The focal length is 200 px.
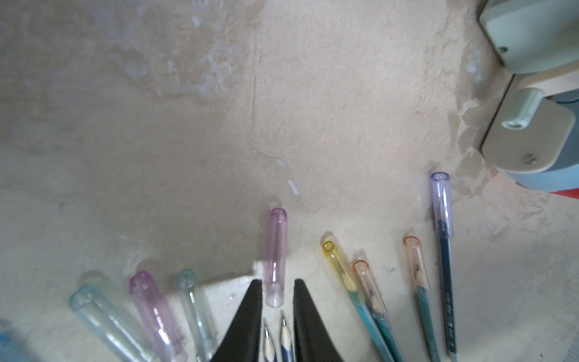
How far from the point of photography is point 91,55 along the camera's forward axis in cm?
6.7

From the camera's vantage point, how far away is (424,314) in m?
0.164

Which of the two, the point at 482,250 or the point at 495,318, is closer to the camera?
the point at 482,250

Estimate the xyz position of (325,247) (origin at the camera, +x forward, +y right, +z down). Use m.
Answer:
(0.116, 0.026, 0.038)

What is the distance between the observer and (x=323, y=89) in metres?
0.097

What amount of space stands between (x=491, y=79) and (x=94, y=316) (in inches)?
10.01

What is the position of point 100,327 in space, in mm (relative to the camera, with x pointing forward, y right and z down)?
(84, -74, 59)

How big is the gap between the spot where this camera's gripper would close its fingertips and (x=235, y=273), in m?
0.024

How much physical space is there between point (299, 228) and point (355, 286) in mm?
61

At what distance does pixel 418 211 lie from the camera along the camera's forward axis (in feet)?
0.460

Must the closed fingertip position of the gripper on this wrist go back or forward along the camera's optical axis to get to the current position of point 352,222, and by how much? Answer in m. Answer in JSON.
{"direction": "forward", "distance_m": 0.026}

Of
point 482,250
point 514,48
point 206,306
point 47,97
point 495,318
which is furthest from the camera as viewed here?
point 495,318

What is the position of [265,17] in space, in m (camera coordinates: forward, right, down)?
(0.083, -0.006, -0.060)

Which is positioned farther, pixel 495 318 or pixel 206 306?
pixel 495 318

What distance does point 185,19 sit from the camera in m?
0.074

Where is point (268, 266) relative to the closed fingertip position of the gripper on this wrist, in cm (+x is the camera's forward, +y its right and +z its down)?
(1.1, -0.6, -0.6)

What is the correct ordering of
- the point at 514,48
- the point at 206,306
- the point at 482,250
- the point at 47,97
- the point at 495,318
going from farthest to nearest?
the point at 495,318, the point at 482,250, the point at 514,48, the point at 206,306, the point at 47,97

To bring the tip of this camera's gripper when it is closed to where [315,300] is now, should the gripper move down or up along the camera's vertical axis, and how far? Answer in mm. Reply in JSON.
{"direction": "down", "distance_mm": 21}

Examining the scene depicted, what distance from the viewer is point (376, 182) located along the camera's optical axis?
12.1cm

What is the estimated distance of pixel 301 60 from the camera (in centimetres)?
9.1

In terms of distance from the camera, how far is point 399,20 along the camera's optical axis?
0.341 ft

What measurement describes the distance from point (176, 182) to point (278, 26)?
0.074 m

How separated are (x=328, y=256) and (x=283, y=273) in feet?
0.092

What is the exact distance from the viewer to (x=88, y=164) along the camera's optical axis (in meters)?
0.073

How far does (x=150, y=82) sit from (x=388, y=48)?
0.112m

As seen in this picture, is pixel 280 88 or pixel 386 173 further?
pixel 386 173

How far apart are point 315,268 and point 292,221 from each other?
3.3 centimetres
